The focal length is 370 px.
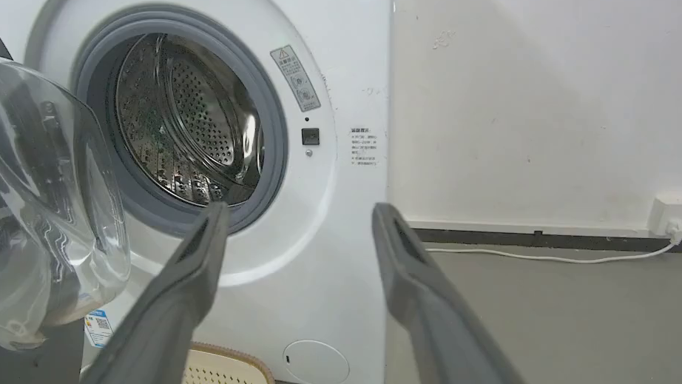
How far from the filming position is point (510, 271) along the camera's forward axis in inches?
38.40

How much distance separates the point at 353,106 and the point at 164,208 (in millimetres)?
372

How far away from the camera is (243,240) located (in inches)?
21.40

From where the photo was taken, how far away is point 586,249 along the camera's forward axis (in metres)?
1.024

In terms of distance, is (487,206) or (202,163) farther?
(487,206)

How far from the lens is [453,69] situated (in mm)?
897

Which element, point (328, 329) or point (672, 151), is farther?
point (672, 151)

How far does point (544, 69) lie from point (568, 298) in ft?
1.706

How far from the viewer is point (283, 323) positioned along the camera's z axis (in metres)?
0.579

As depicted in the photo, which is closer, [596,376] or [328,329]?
[328,329]

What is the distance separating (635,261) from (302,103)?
0.992 metres

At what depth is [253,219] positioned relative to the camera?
0.526 metres

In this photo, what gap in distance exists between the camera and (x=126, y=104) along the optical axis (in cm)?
58.5

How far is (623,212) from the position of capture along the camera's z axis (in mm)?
986

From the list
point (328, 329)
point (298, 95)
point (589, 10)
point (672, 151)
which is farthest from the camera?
point (672, 151)

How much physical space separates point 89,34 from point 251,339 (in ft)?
1.738

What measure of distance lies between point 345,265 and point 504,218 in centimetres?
66.9

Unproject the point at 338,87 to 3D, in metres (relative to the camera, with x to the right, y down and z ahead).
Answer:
(-0.004, -0.118, 0.412)

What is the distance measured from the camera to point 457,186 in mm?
1011

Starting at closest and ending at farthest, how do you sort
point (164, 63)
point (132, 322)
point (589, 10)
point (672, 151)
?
point (132, 322), point (164, 63), point (589, 10), point (672, 151)

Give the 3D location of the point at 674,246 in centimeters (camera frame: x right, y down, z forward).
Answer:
(83.3, 13.6, 99.2)

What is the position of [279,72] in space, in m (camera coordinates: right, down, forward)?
(-0.074, -0.144, 0.432)

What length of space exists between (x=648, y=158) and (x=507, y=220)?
0.333 meters
